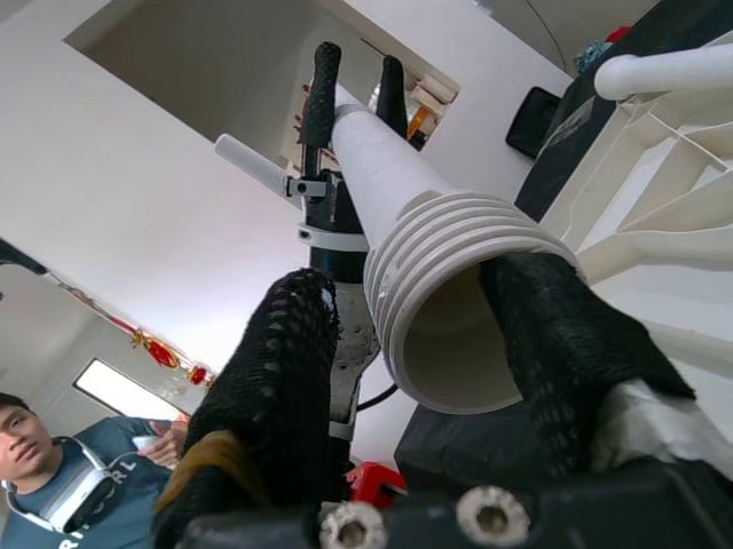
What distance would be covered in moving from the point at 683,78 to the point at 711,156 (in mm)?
85

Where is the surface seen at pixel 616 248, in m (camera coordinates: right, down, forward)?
(0.212, -0.015, 0.394)

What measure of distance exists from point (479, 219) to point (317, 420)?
0.158 ft

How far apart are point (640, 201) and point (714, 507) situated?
16.34 inches

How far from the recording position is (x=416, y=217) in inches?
3.97

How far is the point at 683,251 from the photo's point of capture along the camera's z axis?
33.1 cm

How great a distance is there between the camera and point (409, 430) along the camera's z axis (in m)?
0.60

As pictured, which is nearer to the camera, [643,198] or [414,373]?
[414,373]

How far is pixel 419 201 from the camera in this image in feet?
0.38

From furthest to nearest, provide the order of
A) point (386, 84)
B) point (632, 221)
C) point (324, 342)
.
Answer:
point (632, 221)
point (386, 84)
point (324, 342)

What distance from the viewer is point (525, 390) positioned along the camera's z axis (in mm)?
75

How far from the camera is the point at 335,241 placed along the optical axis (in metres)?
0.27

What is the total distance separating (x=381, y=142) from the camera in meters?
0.19

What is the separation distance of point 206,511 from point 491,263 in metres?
0.06

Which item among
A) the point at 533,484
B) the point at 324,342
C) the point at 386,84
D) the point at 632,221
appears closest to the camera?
the point at 533,484

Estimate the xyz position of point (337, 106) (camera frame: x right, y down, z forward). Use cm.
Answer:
(-1.8, -9.4, 27.5)

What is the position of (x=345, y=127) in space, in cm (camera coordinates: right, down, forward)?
(-1.1, -7.2, 24.1)

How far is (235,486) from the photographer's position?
0.234 ft

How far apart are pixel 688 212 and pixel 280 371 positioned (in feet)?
1.25

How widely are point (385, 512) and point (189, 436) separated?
3.3 centimetres

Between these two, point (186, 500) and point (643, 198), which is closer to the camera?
point (186, 500)

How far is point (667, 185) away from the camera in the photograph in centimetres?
39.8

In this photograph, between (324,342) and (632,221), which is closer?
(324,342)
